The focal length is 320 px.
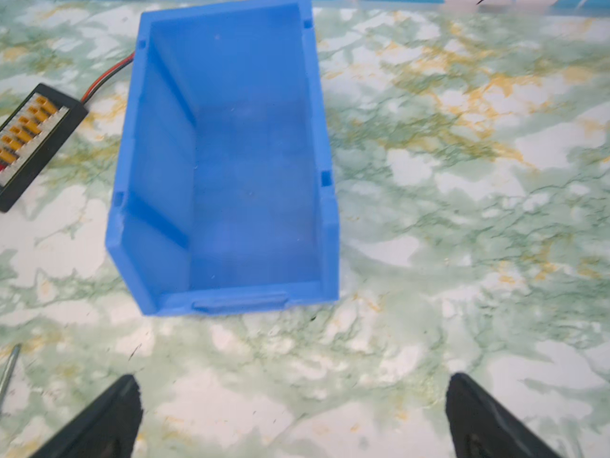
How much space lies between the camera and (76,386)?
0.263 m

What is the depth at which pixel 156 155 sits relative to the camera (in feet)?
0.846

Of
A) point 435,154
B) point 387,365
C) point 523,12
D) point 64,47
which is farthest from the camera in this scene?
point 523,12

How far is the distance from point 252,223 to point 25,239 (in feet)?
0.783

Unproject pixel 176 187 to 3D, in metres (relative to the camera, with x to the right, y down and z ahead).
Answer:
(-0.123, -0.037, 0.290)

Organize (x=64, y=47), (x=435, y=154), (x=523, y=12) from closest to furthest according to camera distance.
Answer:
(x=435, y=154), (x=64, y=47), (x=523, y=12)

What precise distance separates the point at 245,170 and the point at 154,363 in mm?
192

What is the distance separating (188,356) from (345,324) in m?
0.142

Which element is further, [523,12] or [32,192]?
[523,12]

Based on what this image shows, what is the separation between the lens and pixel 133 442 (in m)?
0.098

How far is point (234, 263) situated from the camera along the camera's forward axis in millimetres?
302

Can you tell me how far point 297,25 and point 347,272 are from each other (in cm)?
21.7

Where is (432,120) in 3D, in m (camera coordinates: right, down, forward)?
(0.144, -0.117, 0.377)

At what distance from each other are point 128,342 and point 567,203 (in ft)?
1.470

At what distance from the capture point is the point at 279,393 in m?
0.272

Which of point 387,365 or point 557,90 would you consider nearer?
point 387,365

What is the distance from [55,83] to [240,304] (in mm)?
374

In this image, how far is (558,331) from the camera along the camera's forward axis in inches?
12.16

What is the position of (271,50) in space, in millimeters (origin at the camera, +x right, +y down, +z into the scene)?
(-33, -160, 297)

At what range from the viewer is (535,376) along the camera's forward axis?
29.5cm

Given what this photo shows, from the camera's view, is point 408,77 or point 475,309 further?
point 408,77

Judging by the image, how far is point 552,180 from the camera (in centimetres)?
36.0

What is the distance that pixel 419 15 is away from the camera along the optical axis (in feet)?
1.424
